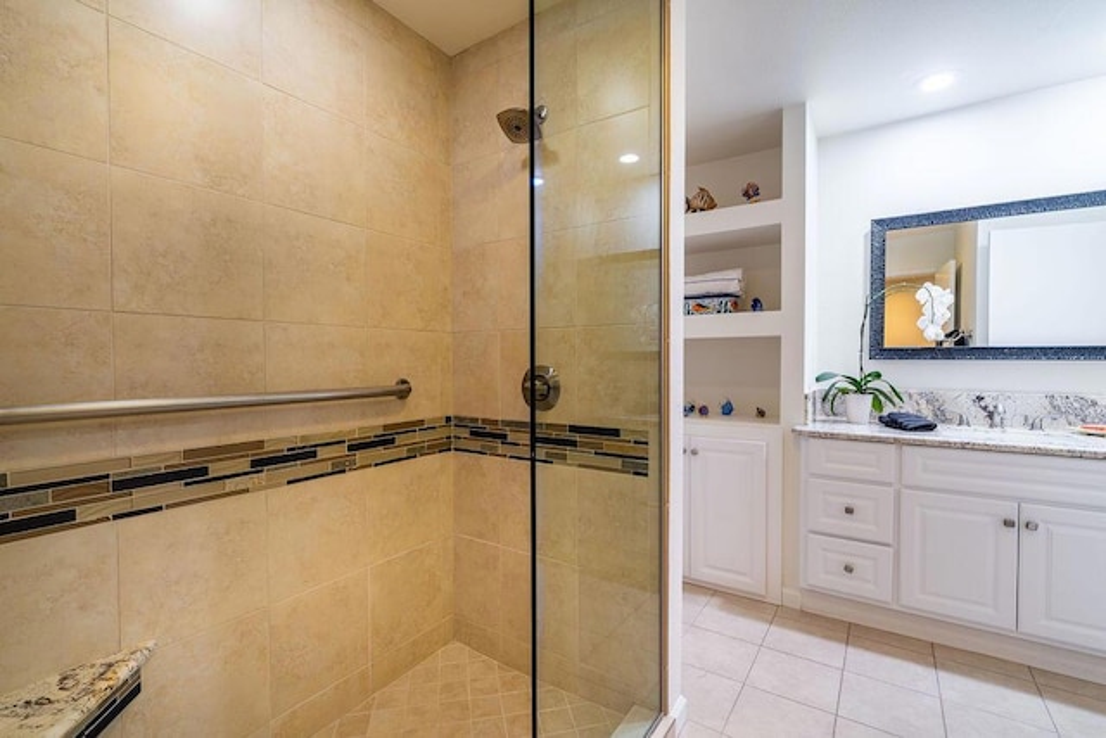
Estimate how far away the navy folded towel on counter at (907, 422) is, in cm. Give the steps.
Endpoints: (878, 418), (937, 425)
True span ≈ 24.9 cm
Apparent span = √((937 − 878)² + (425 − 418)²) = 59 px
Focal length ≈ 460 px
Distance = focal length × true span ÷ apparent span = 460 × 24.9 ÷ 59 = 194.1 cm
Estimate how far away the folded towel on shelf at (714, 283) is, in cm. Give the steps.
Endpoints: (684, 284), (744, 282)
True span ≈ 30.6 cm
Apparent span = √((744 − 684)² + (284 − 282)²) = 60 px
Distance = focal length × true span ÷ apparent span = 460 × 30.6 ÷ 60 = 234.6 cm
